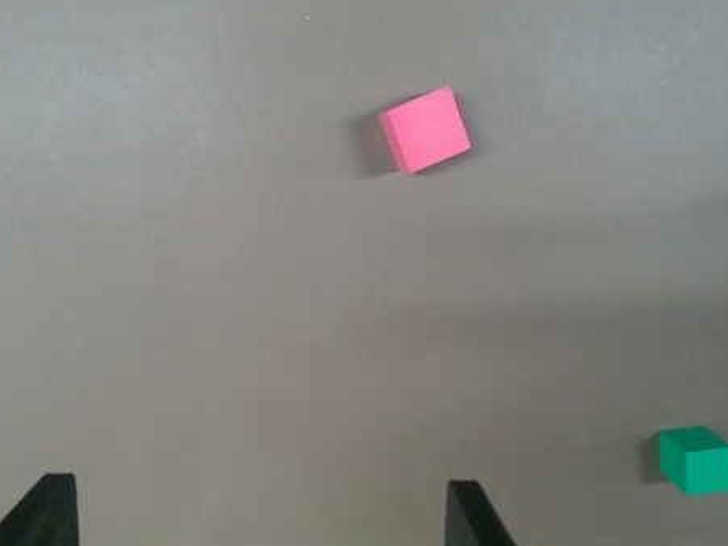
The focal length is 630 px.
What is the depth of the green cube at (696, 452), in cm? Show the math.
Physical size ≈ 7.2 cm
Edges: (696, 426), (696, 494)
Size in pixels = 494 − 426 = 68 px
Distance from the camera = focal length × physical size / size in pixels = 630 × 7.2 / 68 = 66.7 cm
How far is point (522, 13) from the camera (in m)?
0.595
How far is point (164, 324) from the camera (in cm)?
65.8
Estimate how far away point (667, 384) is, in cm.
67.3
